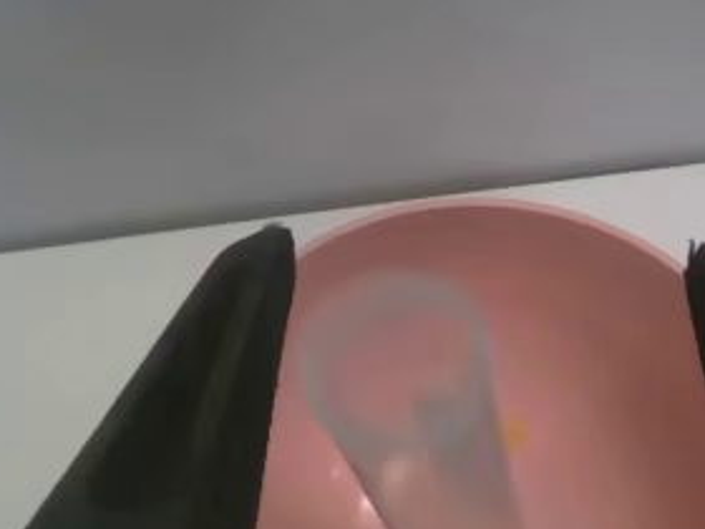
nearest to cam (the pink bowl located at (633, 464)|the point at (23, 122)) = pink bowl located at (633, 464)
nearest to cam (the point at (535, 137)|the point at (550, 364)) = point at (550, 364)
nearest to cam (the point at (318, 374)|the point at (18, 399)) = point at (318, 374)
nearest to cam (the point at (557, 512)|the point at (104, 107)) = point at (557, 512)
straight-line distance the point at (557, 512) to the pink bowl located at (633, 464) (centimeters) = 2.7
